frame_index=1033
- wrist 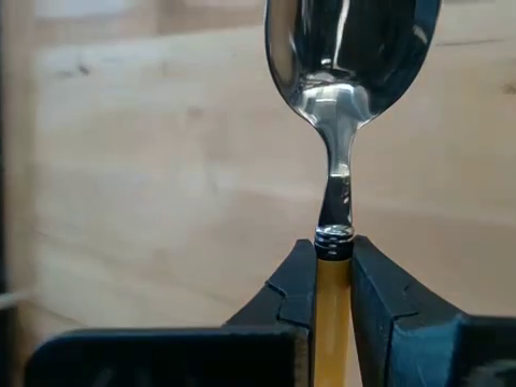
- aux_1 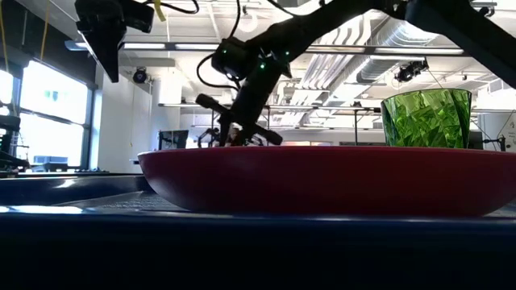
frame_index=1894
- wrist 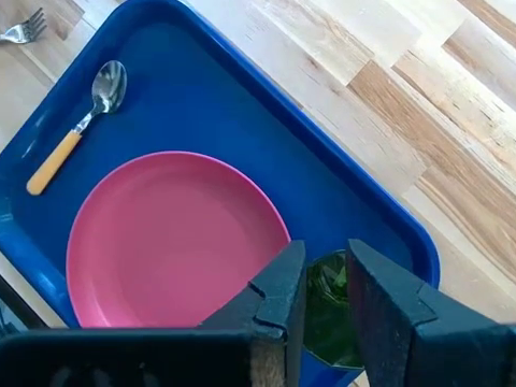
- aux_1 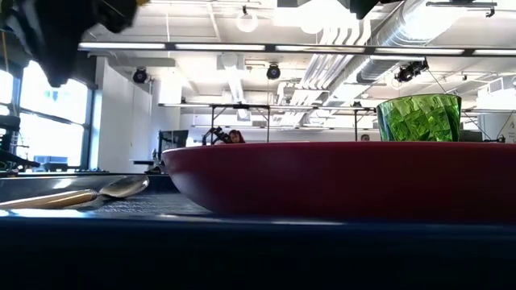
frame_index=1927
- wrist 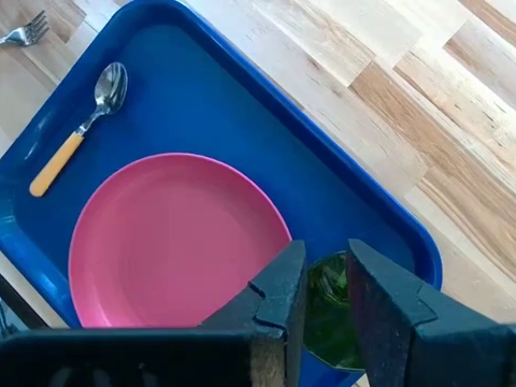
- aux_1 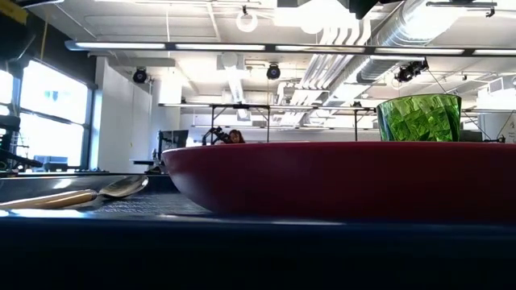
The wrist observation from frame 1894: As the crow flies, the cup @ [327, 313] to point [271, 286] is 29.7 cm.
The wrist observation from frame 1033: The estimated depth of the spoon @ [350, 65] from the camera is 9.2 cm.
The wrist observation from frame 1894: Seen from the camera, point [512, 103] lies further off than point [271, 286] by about 24.1 cm.
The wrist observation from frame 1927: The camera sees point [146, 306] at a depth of 41.1 cm.
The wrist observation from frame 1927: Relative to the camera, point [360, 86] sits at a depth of 35.2 cm.
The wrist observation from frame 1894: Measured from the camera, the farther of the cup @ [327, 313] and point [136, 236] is point [136, 236].
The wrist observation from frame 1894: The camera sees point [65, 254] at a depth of 44.1 cm.
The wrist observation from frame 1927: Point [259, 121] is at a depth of 37.9 cm.
